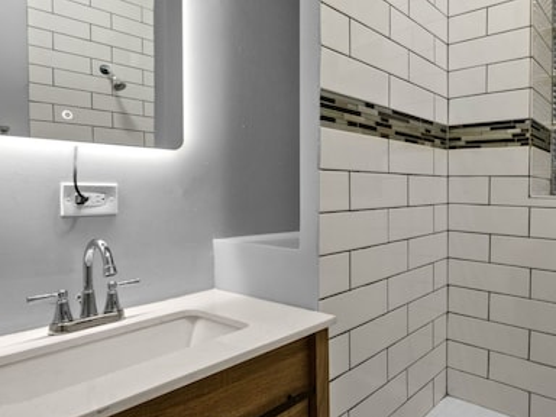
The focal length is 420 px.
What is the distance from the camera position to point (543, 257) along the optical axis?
1.32 meters

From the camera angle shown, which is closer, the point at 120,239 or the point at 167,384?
the point at 167,384

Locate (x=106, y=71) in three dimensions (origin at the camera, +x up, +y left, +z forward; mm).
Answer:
(367, 445, 1204)

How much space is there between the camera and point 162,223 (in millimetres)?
1300

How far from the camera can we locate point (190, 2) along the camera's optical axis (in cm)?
136

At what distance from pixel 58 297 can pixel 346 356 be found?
720mm

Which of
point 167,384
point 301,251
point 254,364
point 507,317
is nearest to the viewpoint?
point 167,384

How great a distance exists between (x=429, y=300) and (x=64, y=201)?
1.19 metres

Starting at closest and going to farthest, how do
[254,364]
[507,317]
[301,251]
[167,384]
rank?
[167,384], [254,364], [301,251], [507,317]

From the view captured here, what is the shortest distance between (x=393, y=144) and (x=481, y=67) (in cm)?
53

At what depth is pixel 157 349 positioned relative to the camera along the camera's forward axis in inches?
44.3

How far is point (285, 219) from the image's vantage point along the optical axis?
1669 millimetres

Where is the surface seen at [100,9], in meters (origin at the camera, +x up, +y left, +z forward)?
(0.52, 0.45, 1.18)

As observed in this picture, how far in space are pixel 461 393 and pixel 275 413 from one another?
40.0 inches

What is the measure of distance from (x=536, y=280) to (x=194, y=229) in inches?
46.4

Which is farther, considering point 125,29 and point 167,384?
point 125,29

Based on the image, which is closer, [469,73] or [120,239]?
[120,239]

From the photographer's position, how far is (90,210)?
45.1 inches

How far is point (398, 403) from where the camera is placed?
4.41 ft

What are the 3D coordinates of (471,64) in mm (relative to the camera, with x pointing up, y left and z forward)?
(545, -732, 1467)

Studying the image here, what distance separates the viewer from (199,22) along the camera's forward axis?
138cm

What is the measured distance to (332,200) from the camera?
3.55 feet

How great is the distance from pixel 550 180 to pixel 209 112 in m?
1.32
